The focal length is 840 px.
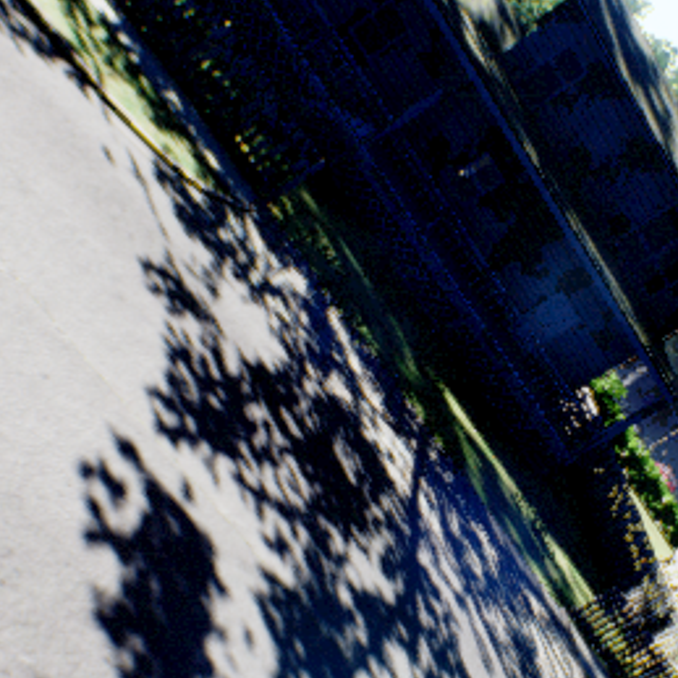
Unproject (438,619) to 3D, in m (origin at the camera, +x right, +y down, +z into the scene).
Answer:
(1.36, 3.76, 10.93)

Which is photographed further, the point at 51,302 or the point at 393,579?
the point at 393,579

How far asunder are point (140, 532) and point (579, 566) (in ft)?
54.0

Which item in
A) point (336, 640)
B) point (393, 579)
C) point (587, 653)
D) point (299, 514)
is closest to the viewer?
point (336, 640)

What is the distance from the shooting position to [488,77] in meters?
21.3

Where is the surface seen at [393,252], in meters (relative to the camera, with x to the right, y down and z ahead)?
(1.71, -2.33, 23.77)

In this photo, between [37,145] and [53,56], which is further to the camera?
[53,56]

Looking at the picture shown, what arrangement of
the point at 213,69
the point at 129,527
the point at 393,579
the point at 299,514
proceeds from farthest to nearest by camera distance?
the point at 213,69
the point at 393,579
the point at 299,514
the point at 129,527

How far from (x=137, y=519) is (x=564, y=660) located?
1035cm

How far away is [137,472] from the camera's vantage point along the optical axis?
752 centimetres

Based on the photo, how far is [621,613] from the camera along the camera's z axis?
54.1ft

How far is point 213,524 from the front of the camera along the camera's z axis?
7966 millimetres

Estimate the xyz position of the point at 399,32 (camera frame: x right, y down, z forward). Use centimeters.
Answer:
(203, -894, 2580)

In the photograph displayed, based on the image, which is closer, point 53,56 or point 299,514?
point 299,514

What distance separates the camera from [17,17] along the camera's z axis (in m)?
11.4

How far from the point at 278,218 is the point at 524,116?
1104 centimetres

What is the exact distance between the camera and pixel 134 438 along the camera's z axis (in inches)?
307

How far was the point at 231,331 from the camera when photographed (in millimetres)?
10959

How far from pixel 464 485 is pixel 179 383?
8.26 metres

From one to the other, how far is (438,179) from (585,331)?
6752 millimetres

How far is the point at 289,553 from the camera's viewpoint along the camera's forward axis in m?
8.76

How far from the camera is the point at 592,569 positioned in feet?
73.2

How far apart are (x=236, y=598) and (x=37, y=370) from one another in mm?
2457
